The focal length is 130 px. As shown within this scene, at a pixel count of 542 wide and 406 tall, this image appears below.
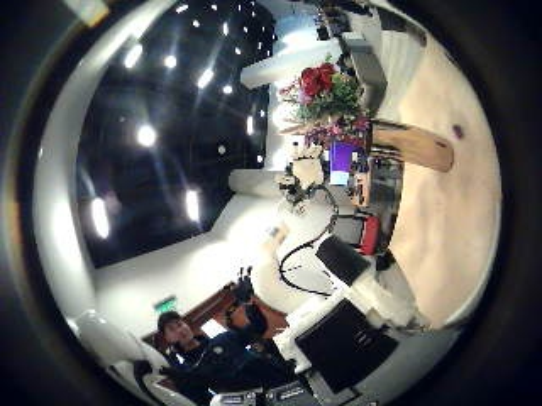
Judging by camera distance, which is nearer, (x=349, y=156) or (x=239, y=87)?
(x=349, y=156)

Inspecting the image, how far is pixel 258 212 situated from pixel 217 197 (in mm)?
1323

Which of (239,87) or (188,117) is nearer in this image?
(188,117)

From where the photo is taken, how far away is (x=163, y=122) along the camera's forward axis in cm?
180.9

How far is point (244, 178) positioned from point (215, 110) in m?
1.975

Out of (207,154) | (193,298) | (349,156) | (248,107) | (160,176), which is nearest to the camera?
(193,298)

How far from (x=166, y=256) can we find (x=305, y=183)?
289.1 cm

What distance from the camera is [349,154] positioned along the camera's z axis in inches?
62.16

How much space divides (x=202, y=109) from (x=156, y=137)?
1.308 m

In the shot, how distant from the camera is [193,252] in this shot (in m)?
2.287

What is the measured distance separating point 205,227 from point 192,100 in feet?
10.465

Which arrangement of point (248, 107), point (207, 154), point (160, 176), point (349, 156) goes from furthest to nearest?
1. point (248, 107)
2. point (207, 154)
3. point (160, 176)
4. point (349, 156)

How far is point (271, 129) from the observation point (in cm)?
425.3

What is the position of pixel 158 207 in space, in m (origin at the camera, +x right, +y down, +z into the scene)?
(-2.211, 0.144, 2.106)

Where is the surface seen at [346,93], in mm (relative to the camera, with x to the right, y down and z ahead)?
(176, -237, 202)

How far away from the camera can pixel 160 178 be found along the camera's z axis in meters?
2.049

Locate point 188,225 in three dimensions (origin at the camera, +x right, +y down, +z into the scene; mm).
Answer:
(-1913, 628, 2800)

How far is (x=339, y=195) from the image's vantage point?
7.078 ft

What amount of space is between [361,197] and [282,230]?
115.8 centimetres

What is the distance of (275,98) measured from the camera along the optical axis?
3986 millimetres

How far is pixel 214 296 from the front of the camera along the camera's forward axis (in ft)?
4.397

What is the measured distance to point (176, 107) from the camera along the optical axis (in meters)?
1.928

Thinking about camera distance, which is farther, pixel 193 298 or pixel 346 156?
pixel 346 156
